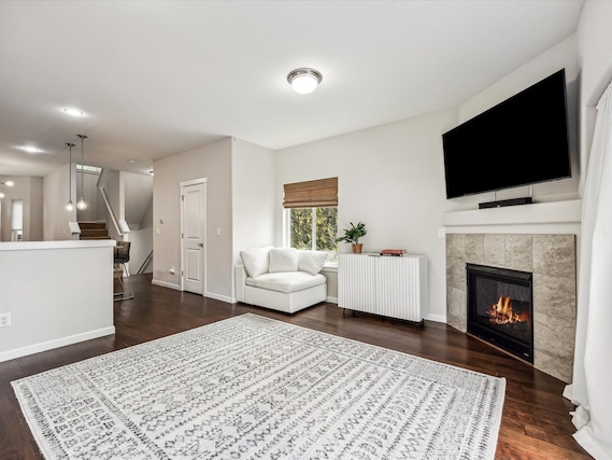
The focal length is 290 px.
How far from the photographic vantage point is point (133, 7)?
1.90 m

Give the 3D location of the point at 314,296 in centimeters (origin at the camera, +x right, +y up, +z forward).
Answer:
(13, -103, 449)

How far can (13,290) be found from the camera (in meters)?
2.63

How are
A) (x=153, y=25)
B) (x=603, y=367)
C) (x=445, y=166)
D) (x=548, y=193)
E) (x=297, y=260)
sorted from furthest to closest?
1. (x=297, y=260)
2. (x=445, y=166)
3. (x=548, y=193)
4. (x=153, y=25)
5. (x=603, y=367)

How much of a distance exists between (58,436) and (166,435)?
1.99ft

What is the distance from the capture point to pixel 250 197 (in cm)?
495

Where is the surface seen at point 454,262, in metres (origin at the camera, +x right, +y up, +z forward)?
(1.77, -0.39, 3.55)

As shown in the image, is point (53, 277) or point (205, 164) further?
point (205, 164)

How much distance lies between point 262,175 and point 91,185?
634 centimetres

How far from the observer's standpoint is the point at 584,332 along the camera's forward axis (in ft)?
6.51

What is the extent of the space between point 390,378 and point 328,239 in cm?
283

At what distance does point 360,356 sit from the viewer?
107 inches

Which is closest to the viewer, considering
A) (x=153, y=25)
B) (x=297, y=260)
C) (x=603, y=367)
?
(x=603, y=367)

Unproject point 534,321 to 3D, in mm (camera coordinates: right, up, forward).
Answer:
(1955, -786, 2583)

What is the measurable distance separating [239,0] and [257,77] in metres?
0.96

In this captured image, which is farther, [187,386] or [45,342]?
[45,342]

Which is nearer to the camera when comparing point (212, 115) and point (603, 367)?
point (603, 367)

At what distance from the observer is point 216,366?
2.45 m

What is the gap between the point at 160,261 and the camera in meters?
6.01

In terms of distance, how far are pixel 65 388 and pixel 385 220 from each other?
385 centimetres

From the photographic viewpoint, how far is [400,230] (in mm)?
4095

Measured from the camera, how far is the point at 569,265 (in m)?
2.36

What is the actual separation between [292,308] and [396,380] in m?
1.97
